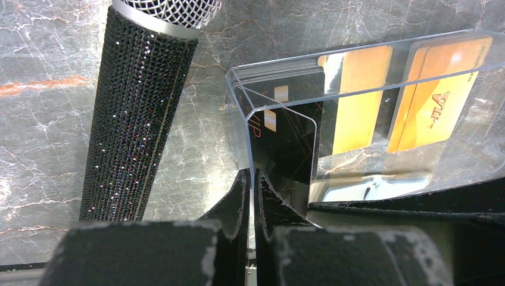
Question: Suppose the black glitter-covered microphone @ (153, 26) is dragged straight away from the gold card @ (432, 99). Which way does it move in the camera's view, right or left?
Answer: Left.

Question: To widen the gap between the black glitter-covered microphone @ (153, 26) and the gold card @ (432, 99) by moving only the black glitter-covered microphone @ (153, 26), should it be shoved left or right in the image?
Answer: Left.

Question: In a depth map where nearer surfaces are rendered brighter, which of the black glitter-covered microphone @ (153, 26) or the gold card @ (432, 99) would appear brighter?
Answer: The black glitter-covered microphone.

